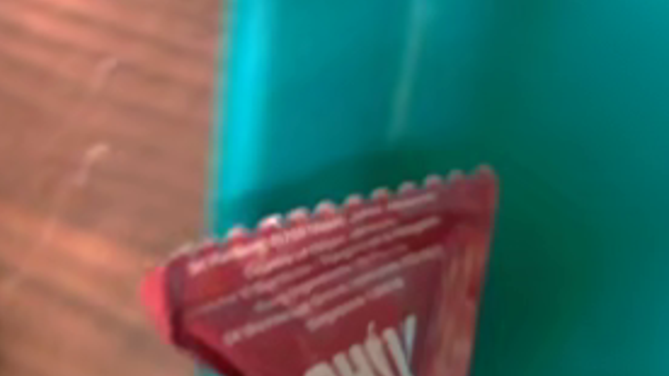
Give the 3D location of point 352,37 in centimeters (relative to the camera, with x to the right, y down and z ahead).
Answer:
(0.3, -1.8, 10.1)

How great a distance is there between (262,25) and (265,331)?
0.038 metres

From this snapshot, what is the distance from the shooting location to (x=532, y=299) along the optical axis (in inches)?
3.97

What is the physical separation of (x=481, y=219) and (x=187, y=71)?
45mm

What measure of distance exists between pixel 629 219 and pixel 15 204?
0.294ft

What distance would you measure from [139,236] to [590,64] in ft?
0.223

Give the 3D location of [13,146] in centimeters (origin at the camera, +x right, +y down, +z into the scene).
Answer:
(-4.7, -0.6, 12.3)

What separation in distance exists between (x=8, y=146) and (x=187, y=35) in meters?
0.035

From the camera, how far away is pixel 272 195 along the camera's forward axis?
0.345 feet

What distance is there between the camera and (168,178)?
116 millimetres

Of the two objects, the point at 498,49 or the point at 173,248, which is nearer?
the point at 498,49

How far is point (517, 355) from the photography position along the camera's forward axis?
10.3 cm

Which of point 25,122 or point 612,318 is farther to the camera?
point 25,122

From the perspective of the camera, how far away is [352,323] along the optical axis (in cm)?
8.8

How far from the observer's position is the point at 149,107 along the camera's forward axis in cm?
11.5

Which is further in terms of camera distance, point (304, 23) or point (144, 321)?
point (144, 321)

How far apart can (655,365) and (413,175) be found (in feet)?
0.132

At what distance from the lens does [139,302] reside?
12.2 cm

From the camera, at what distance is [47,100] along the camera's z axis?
0.393 feet

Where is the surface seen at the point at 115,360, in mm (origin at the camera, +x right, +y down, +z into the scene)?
(-34, 27, 125)

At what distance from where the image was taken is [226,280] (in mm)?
89
